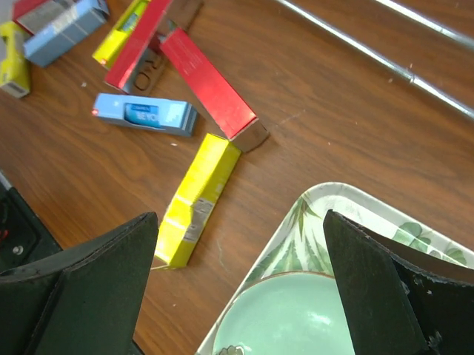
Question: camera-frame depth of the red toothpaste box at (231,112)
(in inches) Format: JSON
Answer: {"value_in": 12.9}

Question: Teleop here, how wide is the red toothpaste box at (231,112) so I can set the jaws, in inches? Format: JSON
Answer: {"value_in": 1.5}

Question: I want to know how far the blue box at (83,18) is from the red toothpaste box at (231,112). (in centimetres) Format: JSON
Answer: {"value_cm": 37.4}

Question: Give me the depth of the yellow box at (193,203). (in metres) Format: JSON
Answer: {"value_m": 0.330}

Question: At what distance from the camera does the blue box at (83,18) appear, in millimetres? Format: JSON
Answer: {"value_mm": 497}

